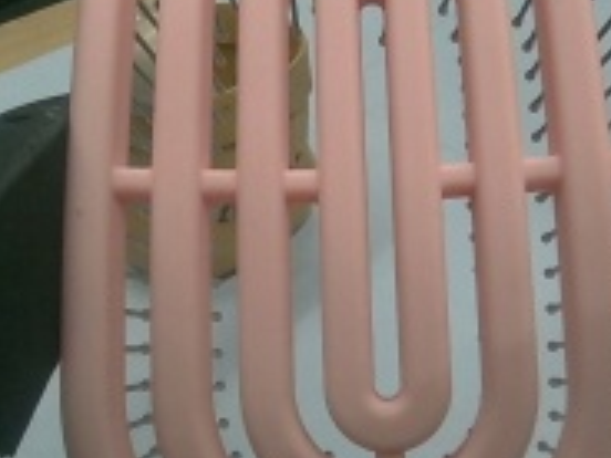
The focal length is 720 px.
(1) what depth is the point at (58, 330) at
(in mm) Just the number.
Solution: 82
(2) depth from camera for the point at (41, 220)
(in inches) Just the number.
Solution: 3.0
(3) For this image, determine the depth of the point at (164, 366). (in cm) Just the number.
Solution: 7.7
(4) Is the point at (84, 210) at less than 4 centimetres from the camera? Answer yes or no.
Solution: No
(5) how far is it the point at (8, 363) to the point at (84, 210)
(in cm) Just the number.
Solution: 1.7
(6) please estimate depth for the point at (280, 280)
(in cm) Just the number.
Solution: 7.7
